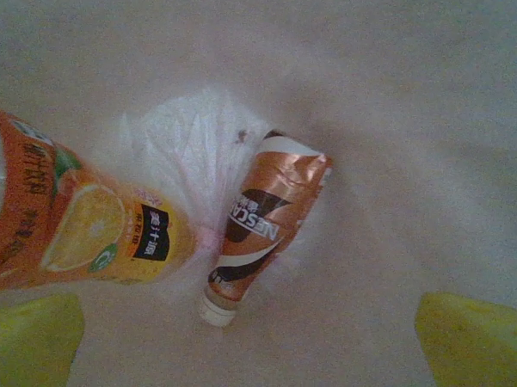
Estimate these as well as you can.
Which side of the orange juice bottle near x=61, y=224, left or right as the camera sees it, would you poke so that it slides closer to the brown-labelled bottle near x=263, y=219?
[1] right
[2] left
[2]

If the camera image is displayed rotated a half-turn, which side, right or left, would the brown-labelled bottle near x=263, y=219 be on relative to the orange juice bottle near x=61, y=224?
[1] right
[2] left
[2]

